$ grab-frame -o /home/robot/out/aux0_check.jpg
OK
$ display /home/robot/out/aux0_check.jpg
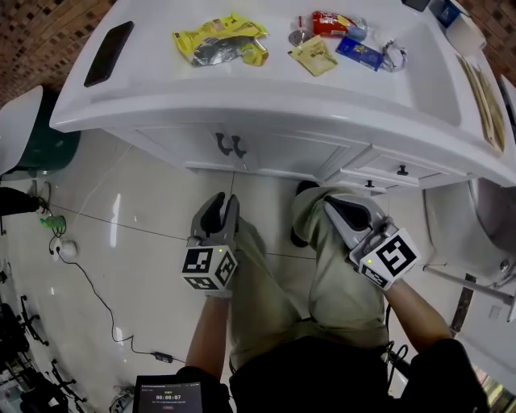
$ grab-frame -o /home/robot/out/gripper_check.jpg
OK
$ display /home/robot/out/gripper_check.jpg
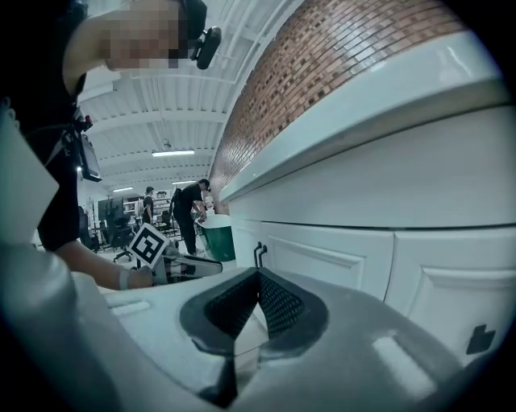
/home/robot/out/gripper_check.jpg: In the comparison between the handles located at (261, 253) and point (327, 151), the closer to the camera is point (327, 151).
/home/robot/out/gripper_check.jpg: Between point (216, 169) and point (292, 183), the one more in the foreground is point (292, 183).
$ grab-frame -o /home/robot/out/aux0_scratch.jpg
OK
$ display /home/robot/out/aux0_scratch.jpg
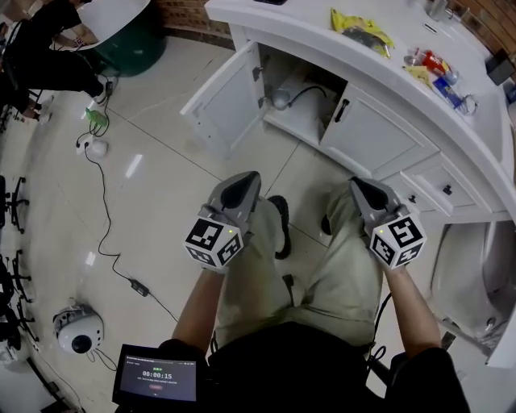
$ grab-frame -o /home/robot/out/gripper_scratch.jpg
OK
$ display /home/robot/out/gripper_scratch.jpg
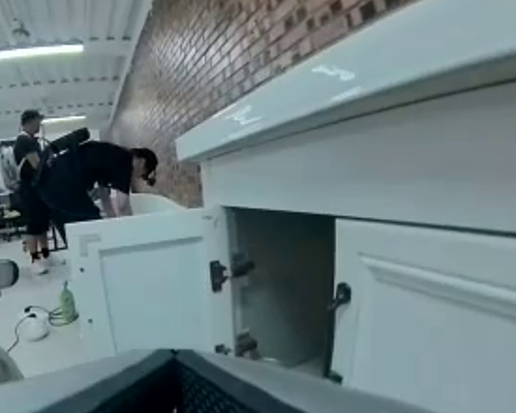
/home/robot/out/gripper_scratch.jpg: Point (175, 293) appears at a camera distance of 50 centimetres.
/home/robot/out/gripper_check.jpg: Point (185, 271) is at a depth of 21 centimetres.
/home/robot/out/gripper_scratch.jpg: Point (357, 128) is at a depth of 27 centimetres.
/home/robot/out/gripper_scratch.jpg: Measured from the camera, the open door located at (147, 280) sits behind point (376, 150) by 22 centimetres.
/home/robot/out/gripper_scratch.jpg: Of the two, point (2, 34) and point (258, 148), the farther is point (2, 34).
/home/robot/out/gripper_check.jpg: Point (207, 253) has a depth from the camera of 194 centimetres.
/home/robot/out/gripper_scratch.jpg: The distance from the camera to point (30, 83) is 345 centimetres.
